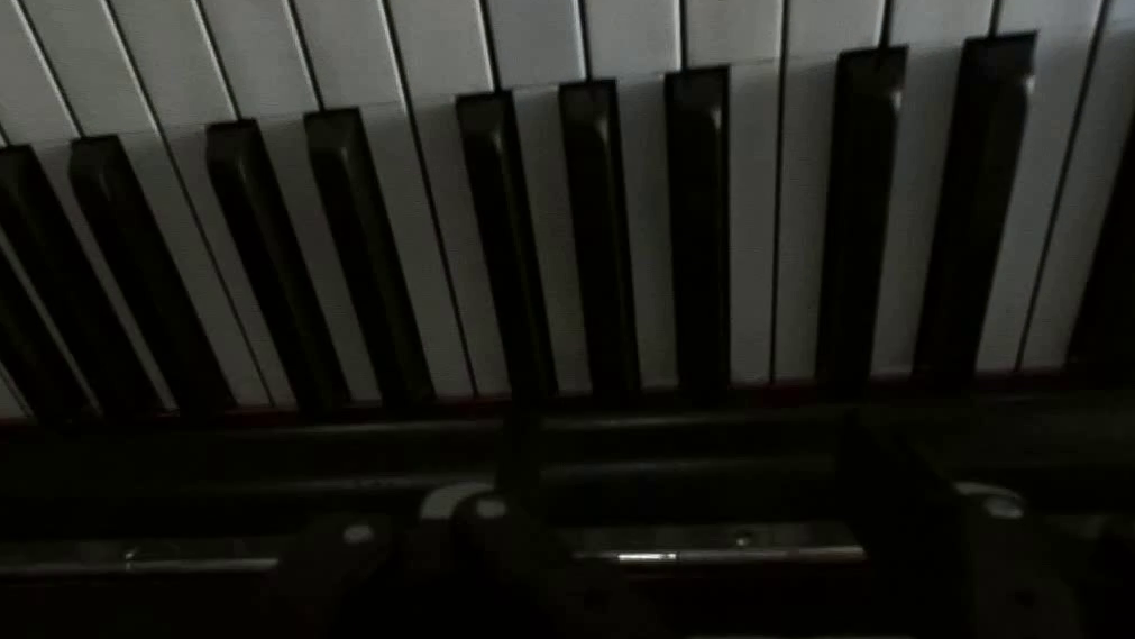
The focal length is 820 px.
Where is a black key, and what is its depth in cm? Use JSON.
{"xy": [243, 175], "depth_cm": 22.0}
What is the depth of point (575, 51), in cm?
20.2
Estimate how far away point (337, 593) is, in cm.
11.2
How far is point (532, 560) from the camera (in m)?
0.102
